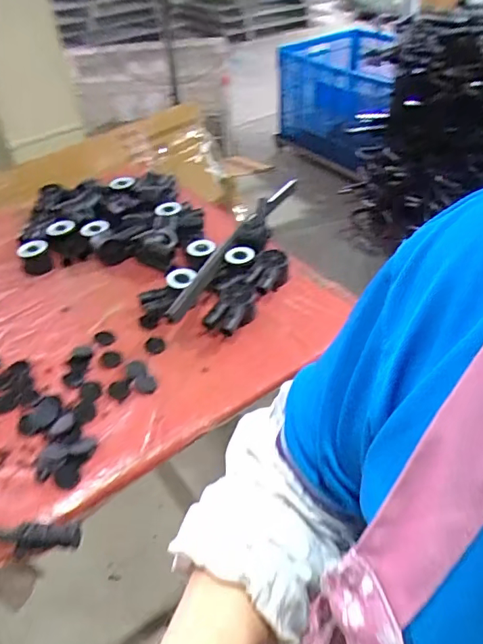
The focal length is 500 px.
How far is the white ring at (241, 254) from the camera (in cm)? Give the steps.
Opposite edges: (224, 257), (255, 254)
Real span ≈ 5.8 cm
Span in pixels = √((255 - 224)² + (257 - 254)²) = 31 px
Depth = focal length × real span / span in pixels = 500 × 5.8 / 31 = 93.5 cm
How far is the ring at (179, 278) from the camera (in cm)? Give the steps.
Opposite edges: (165, 277), (195, 277)
Real span ≈ 5.1 cm
Span in pixels = 195 - 165 = 30 px
Depth = focal length × real span / span in pixels = 500 × 5.1 / 30 = 85.0 cm
